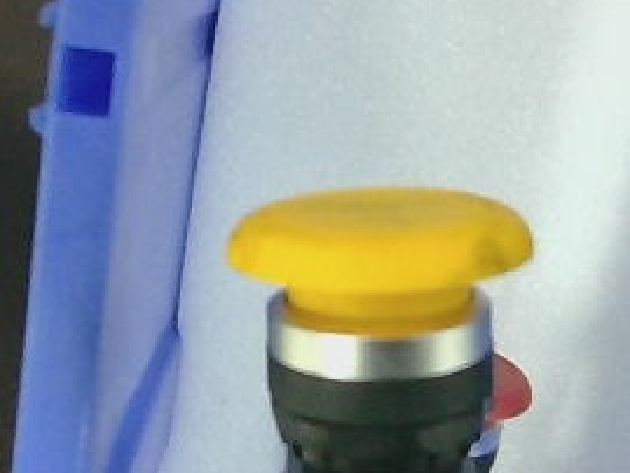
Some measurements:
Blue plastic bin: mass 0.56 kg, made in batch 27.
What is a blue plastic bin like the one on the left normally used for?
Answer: Holding or storing things
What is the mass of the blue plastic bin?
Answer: 0.56 kg
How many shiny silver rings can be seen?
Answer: One
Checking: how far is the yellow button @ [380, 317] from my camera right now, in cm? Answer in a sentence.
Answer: The estimated depth of the yellow button @ [380, 317] from the camera is 13.9 centimetres.
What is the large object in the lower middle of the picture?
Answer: It is a push button with a wide yellow mushroom-shaped cap.
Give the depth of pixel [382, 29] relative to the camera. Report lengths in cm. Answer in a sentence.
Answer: Along the camera's viewing axis, pixel [382, 29] is 26.8 centimetres out.
